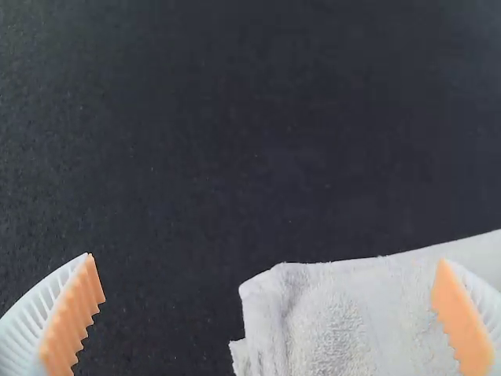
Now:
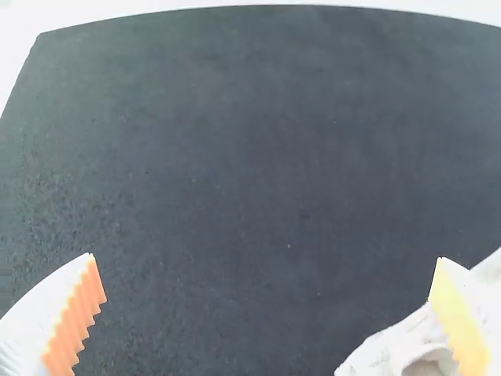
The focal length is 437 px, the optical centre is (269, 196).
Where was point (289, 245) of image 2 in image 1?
[289, 129]
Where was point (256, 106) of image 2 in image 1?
out of view
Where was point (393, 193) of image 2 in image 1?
[405, 82]
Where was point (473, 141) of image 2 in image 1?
[481, 43]
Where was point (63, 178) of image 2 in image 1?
[21, 65]
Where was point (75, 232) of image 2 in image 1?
[30, 122]
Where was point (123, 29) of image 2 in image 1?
out of view
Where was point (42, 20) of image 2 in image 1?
out of view
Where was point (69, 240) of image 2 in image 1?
[23, 132]
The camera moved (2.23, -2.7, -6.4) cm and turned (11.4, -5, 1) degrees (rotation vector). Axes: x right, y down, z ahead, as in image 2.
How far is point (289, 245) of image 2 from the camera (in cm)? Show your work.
In image 1: (289, 129)
Lens distortion: small
Corrected for the turn = (289, 129) rotated by (-11.4, 5, -1) degrees = (327, 216)
Parallax in x = 327 - 289 = 38 px
Pixels from centre = 327 - 269 = 58 px
Depth = (focal length * move right - pixels from centre * move ahead) / parallax = (437 * 2.23 - 58 * (-6.4)) / 38 = (974.51 - (-371.2)) / 38 = 1345.71 / 38 = 35.4 cm
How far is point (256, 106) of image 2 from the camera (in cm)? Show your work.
In image 1: out of view, so can't triangulate
Depth ≈ 46.5 cm
